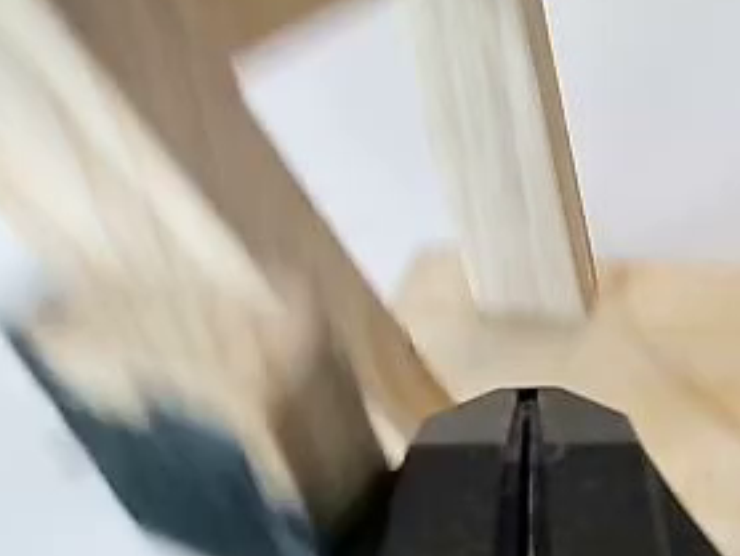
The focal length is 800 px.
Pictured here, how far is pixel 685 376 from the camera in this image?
20.5 centimetres

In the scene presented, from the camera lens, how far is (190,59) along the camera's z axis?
10.4cm

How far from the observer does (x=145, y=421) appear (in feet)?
0.255

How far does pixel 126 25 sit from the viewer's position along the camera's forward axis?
9.6 cm

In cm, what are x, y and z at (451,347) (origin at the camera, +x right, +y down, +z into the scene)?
(2.4, 2.0, 23.5)

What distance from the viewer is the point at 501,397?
9.1cm

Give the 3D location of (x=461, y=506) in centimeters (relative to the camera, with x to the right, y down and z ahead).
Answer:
(0.8, 2.0, 7.0)

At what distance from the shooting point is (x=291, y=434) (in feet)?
0.227

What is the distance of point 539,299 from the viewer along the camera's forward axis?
235 millimetres

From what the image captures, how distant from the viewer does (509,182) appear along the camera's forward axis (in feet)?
0.728

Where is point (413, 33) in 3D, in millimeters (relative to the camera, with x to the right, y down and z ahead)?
(12, -62, 213)

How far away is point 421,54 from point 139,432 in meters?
0.158

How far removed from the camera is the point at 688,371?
206mm
